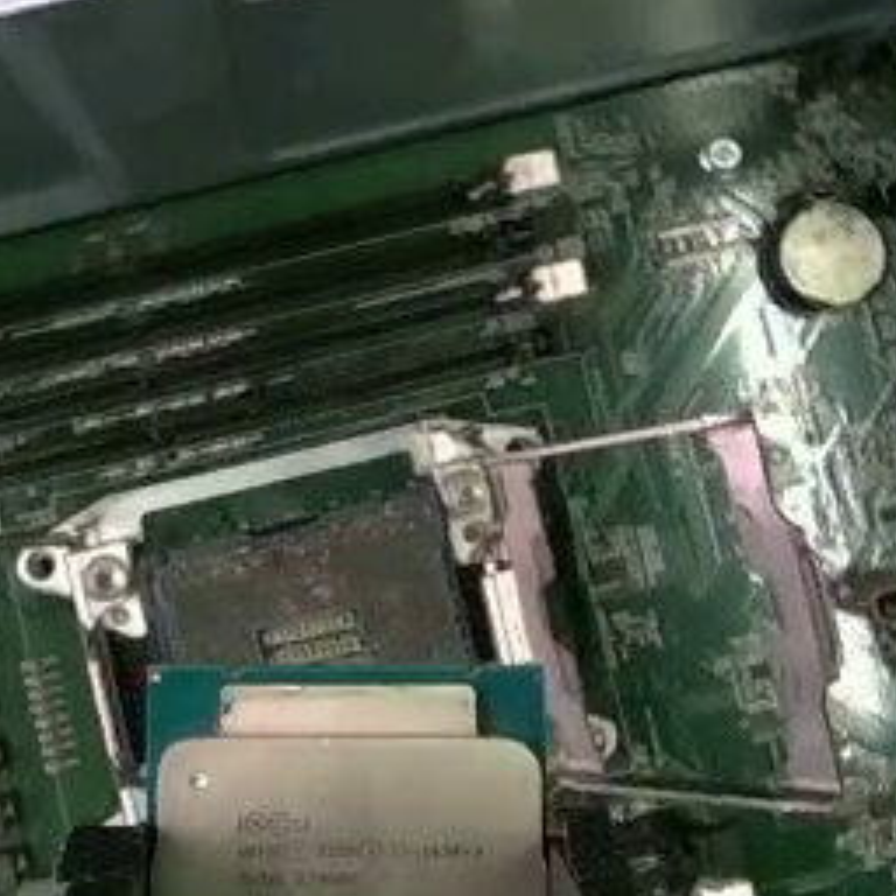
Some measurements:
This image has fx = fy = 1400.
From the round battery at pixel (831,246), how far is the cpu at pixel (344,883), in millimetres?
Around 166 mm
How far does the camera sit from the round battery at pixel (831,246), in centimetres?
Around 26.2 cm
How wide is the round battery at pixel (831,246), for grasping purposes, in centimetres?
Around 2.4 cm
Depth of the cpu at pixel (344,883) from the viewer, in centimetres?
Around 15.3 cm
